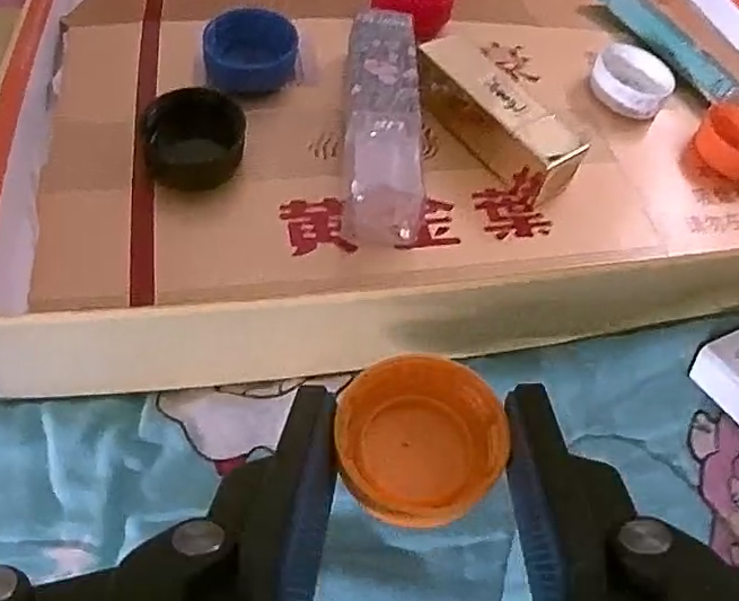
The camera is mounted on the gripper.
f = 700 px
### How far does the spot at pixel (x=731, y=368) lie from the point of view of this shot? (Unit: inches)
About 6.1 in

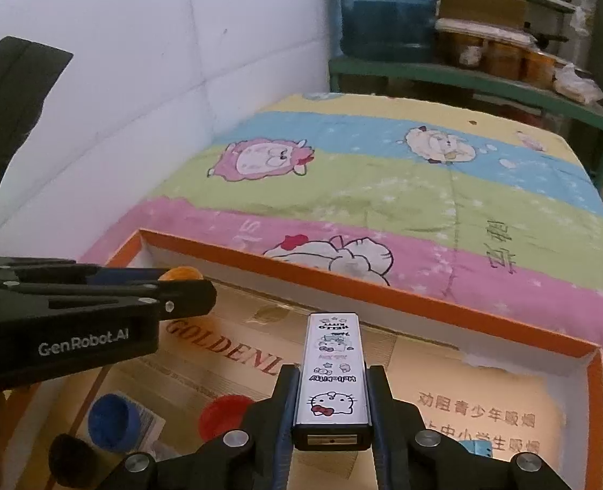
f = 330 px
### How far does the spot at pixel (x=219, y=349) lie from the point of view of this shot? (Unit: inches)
About 6.8 in

